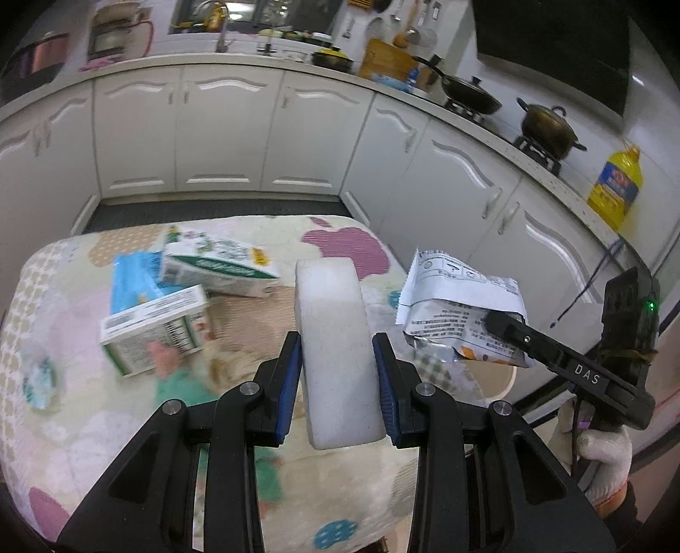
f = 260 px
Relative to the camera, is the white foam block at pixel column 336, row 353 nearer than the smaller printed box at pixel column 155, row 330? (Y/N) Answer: Y.
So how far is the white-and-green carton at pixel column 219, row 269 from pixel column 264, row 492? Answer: I get 18.8 centimeters.
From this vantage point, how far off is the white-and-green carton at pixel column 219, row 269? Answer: I'd estimate 22.2 centimeters.
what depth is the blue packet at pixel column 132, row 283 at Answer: Looks like 19.0 centimeters.
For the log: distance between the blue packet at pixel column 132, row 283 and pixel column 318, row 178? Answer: About 132.1 centimeters.
